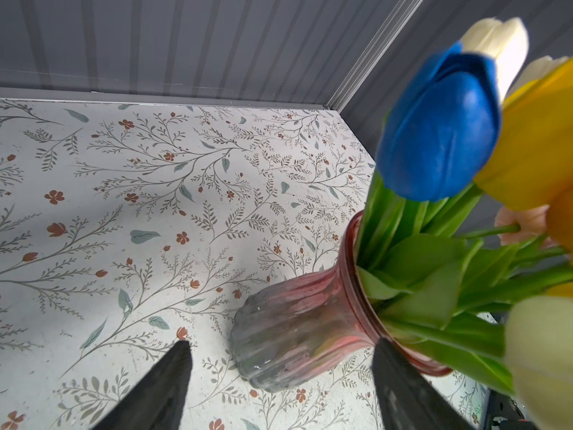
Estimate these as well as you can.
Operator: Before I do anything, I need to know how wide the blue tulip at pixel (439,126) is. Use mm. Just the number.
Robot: 30
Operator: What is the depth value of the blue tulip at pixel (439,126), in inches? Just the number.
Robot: 2.7
